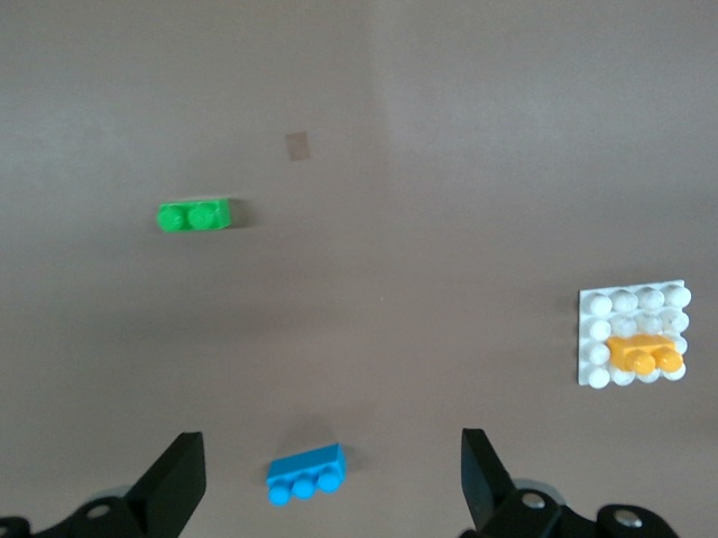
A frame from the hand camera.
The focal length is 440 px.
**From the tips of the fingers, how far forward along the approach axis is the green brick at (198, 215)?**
29.2 cm

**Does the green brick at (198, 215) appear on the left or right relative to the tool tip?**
left

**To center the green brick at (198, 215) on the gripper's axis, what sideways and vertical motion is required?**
left 16.0 cm, up 9.7 cm

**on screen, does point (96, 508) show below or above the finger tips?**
below

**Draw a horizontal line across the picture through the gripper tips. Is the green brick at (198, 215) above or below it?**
above

